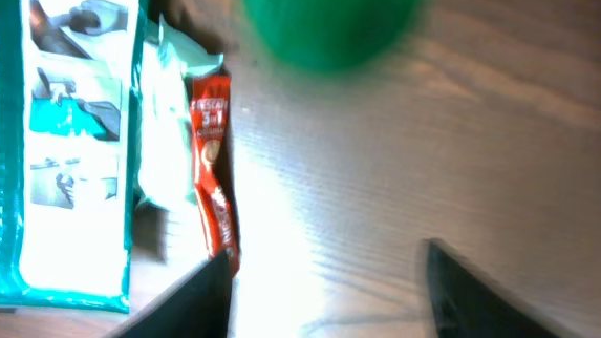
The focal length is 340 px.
(1) How far should I advance the hand so its fingertips are level with the green lid at (331,8)?
Solution: 17.3 cm.
(2) Self-check: in my camera frame, up or down to aim at the green lid at (331,8)?
Solution: Up.
(3) How far to the side of the end effector does the green lid at (331,8) lie?
Solution: 0.6 cm to the right.
